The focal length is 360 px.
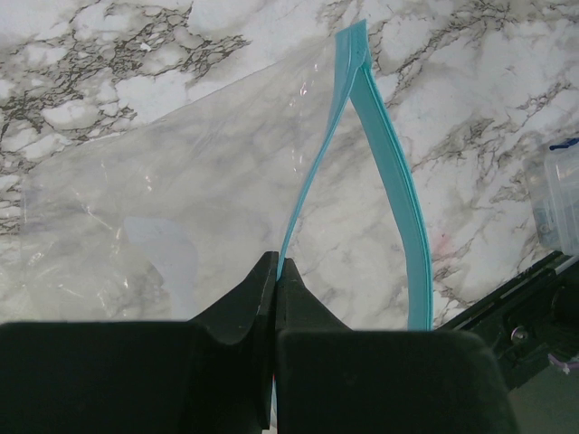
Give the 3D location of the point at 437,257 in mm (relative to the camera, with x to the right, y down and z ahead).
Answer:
(174, 43, 423)

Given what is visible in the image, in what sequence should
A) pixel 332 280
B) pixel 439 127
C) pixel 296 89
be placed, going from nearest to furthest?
pixel 296 89 → pixel 332 280 → pixel 439 127

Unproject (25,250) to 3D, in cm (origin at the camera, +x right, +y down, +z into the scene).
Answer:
(-21.7, 2.3, 28.5)

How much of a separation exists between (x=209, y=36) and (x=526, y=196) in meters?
0.432

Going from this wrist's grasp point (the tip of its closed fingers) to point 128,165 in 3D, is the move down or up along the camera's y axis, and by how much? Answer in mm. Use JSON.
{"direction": "up", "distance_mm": 67}

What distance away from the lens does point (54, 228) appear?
290mm

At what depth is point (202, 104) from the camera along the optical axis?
1.045 feet

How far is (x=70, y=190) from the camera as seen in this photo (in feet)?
0.956

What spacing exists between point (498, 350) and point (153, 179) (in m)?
0.477

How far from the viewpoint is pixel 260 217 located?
1.138 feet

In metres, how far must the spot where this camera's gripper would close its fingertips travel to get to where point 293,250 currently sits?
0.213

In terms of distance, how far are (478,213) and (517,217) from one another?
2.67 inches

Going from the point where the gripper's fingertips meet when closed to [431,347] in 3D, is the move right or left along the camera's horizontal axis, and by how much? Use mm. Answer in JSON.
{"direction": "right", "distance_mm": 19}

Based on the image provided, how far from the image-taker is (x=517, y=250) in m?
0.467

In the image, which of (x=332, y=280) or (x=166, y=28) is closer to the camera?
(x=166, y=28)

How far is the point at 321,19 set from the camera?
34.7 centimetres

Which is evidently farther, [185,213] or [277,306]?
[185,213]

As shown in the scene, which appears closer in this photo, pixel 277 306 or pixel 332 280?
pixel 277 306

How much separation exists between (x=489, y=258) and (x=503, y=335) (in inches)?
4.33

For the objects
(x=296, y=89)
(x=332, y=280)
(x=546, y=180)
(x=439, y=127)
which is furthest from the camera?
(x=546, y=180)

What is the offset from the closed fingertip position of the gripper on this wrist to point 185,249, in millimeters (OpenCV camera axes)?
(-92, 7, 178)

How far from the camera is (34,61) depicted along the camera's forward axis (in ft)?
0.901

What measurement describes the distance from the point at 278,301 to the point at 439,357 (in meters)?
0.067

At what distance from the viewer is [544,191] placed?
1.469ft

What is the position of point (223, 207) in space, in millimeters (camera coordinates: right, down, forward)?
(-65, -13, 334)

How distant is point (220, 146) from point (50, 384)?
313mm

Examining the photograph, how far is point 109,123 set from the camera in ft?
0.971
